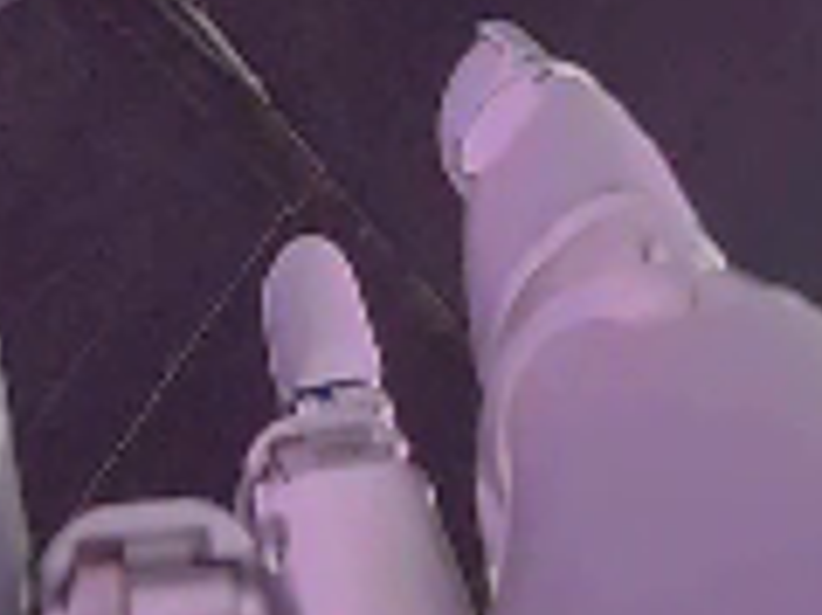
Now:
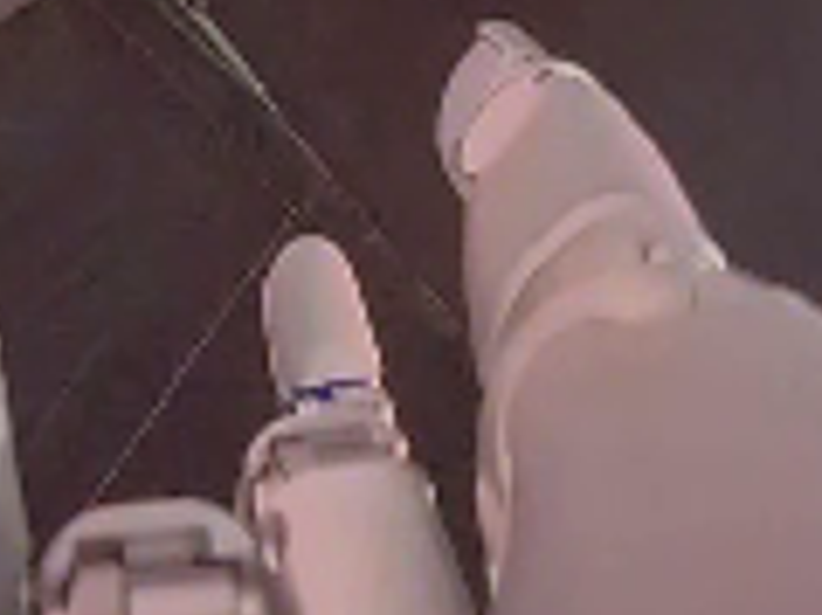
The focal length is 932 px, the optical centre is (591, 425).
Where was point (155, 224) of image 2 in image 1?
[149, 218]
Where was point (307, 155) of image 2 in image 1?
[303, 151]
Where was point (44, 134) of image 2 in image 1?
[39, 128]
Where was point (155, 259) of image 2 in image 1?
[149, 252]
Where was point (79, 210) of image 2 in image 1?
[73, 204]
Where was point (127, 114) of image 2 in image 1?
[122, 107]
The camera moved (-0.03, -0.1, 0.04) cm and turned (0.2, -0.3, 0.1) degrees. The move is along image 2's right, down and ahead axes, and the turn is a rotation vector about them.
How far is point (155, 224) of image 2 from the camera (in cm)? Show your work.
Same point in image 1: (149, 218)
Lens distortion: too large to triangulate
Depth: about 91.4 cm
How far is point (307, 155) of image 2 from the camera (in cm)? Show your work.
Same point in image 1: (303, 151)
Lens distortion: too large to triangulate
Depth: about 102.4 cm
